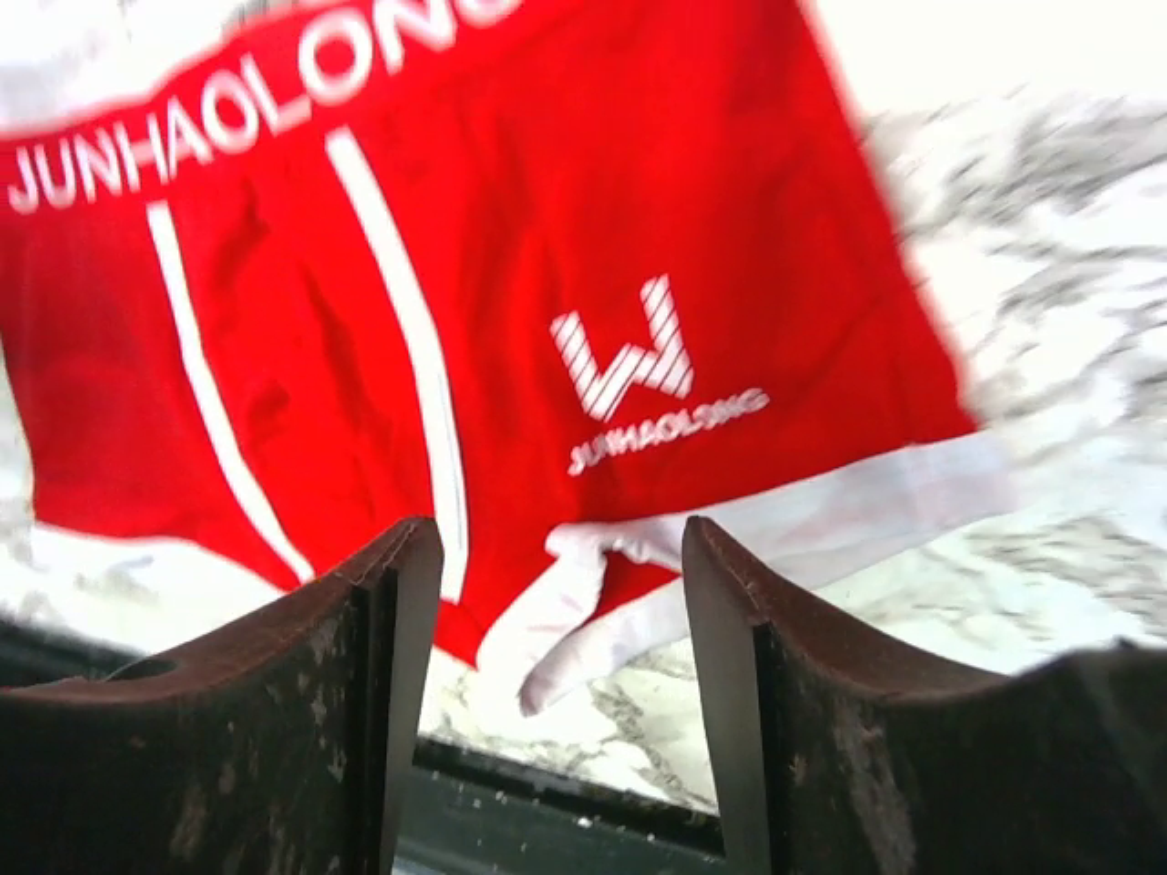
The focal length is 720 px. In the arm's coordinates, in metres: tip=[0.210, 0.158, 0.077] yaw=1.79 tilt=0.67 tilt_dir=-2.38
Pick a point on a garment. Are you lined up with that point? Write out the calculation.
Garment: at (540, 274)
Where the gripper would land if lowered vertically: (652, 450)
Error right in the picture ≈ -0.031 m
Error up in the picture ≈ 0.049 m
Picture right, in the arm's axes = (cos(yaw), sin(yaw)) = (cos(1.79), sin(1.79)) = (-0.217, 0.976)
Picture up, in the arm's axes = (-sin(yaw), cos(yaw)) = (-0.976, -0.217)
Move = error right × picture right + error up × picture up = -0.031 × (-0.217, 0.976) + 0.049 × (-0.976, -0.217) = (-0.041, -0.041) m
New position = tip + move = (0.210, 0.158) + (-0.041, -0.041) = (0.169, 0.117) m
Distance to move = √((-0.041)² + (-0.041)²) = 0.058 m
Lined up (within 0.02 m)? 0.058 ≥ 0.02, so no
